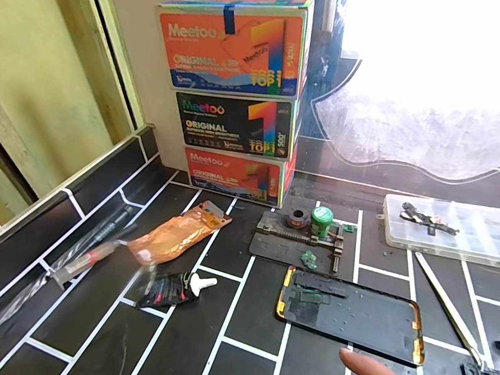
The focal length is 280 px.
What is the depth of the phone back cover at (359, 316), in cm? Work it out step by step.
Opposite edges: (280, 291), (423, 340)
True size ~ 18.5 cm
Apparent size = sqrt((423 - 280)**2 + (340 - 291)**2) = 151 px
Depth = focal length * true size / apparent size = 280 * 18.5 / 151 = 34.3 cm
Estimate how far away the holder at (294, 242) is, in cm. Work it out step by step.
Opposite edges: (254, 232), (342, 251)
True size ~ 13.4 cm
Apparent size = sqrt((342 - 254)**2 + (251 - 232)**2) = 90 px
Depth = focal length * true size / apparent size = 280 * 13.4 / 90 = 41.7 cm
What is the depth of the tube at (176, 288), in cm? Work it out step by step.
Opposite edges: (143, 293), (217, 283)
True size ~ 9.6 cm
Apparent size = sqrt((217 - 143)**2 + (293 - 283)**2) = 75 px
Depth = focal length * true size / apparent size = 280 * 9.6 / 75 = 35.8 cm
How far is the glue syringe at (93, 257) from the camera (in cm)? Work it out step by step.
Opposite edges: (56, 283), (135, 223)
True size ~ 14.2 cm
Apparent size = sqrt((135 - 56)**2 + (283 - 223)**2) = 99 px
Depth = focal length * true size / apparent size = 280 * 14.2 / 99 = 40.2 cm
